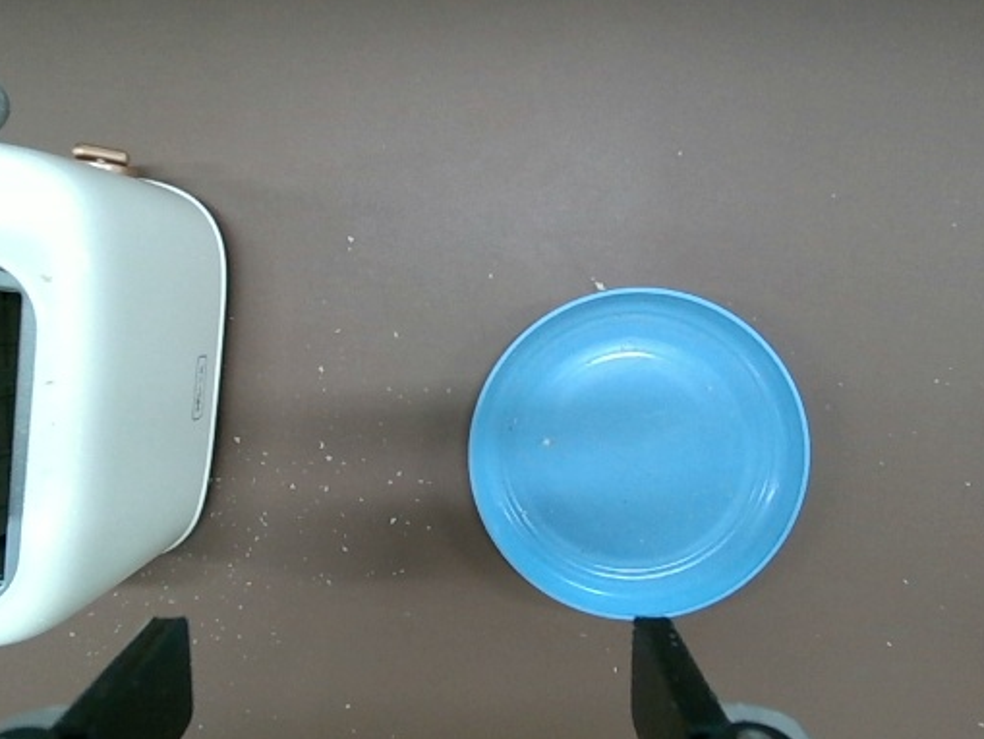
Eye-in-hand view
Operator: what's the side-to-side gap from the fingers to the blue plate at x=640, y=455
a) right by 119 mm b) left by 119 mm
Robot: a
Operator: what's the side-to-side gap from the fingers to the white toaster at x=74, y=277
a) right by 151 mm b) left by 151 mm
Robot: b
Operator: 80 mm forward along the gripper axis — would that still leave it short of the white toaster at x=74, y=277?
a) Yes b) No
Robot: a
Operator: Determine the axial distance between the fingertips and the blue plate at x=640, y=455.
a) 291 mm b) 482 mm
Robot: a
Operator: In the wrist cam view, is the white toaster at x=74, y=277 up or down from where the gripper points, and by how much?
a) up by 79 mm b) down by 79 mm
Robot: a
